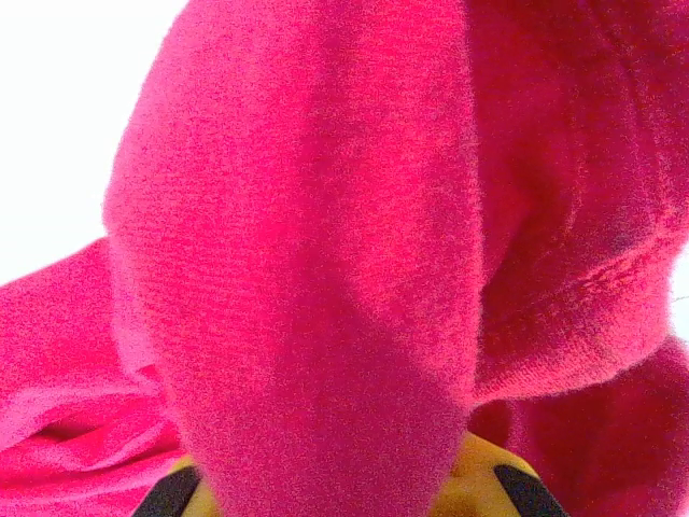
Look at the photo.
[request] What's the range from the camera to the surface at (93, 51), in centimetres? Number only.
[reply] 22
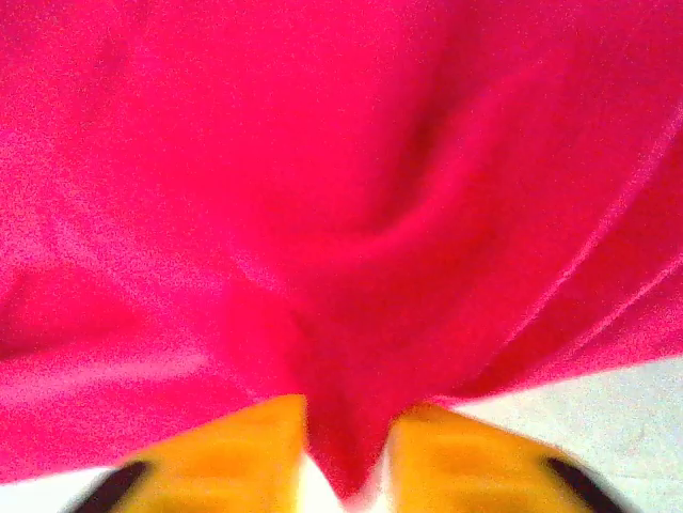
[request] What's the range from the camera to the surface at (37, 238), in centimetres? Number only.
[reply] 14
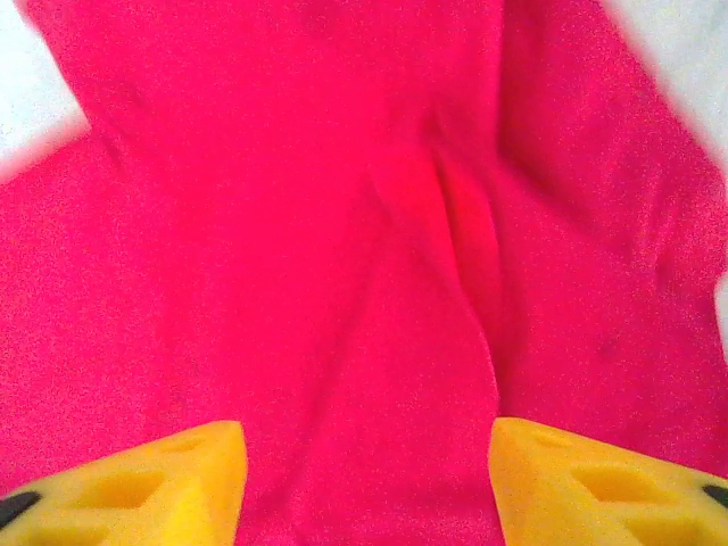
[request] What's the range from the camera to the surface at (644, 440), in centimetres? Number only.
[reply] 20
